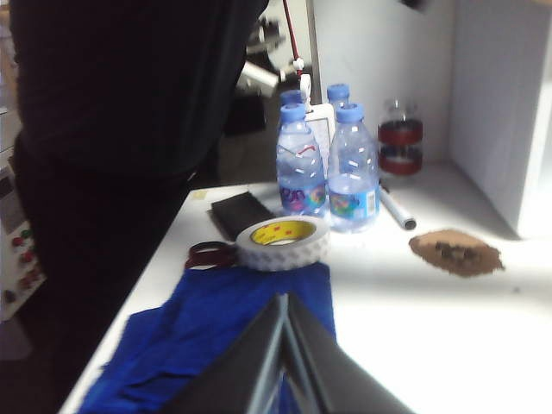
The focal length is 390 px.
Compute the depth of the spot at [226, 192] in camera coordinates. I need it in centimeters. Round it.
around 66 cm
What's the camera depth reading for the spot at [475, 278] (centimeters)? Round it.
around 41 cm
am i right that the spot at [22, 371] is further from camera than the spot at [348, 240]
yes
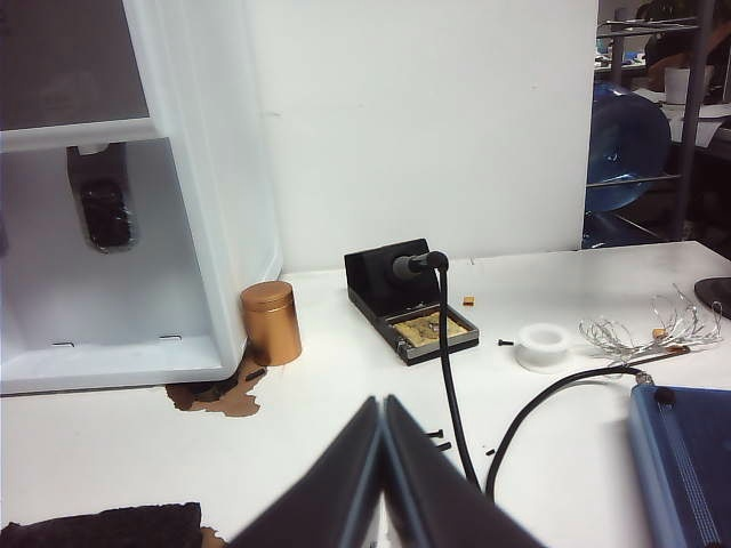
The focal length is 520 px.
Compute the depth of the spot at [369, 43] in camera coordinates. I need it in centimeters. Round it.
around 57 cm
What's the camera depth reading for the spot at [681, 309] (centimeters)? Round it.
around 51 cm
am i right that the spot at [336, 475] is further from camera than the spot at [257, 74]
no
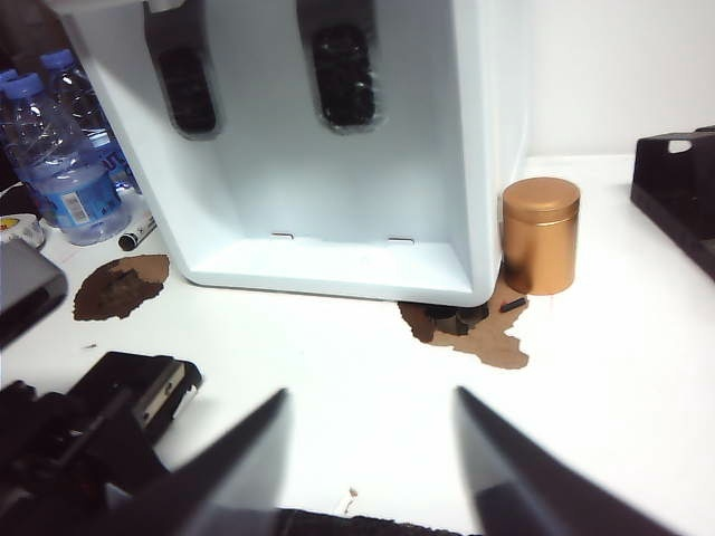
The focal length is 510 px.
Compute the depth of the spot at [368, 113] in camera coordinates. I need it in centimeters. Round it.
around 27 cm
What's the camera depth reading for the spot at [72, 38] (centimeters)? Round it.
around 30 cm
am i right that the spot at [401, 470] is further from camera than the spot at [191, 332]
no
